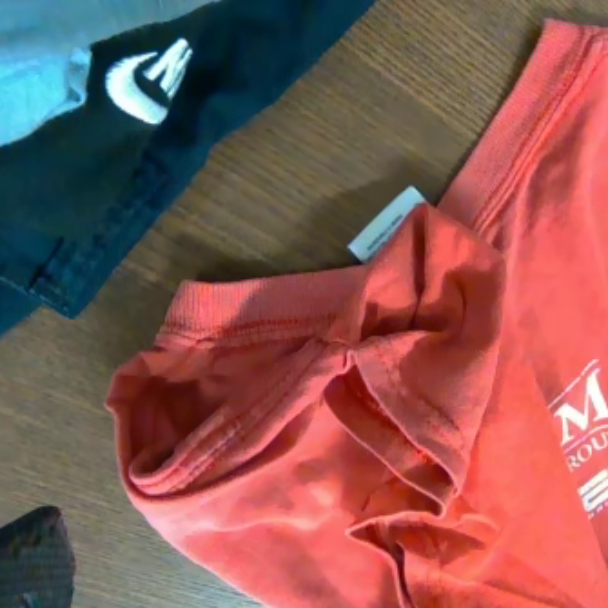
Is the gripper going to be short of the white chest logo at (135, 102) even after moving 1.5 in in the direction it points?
Yep.
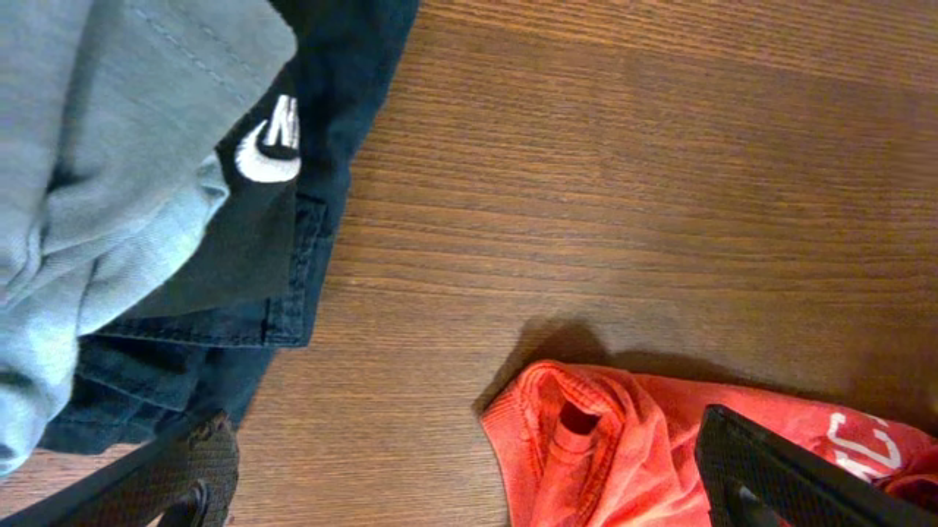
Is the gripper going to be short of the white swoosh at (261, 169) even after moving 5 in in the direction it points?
Nope.
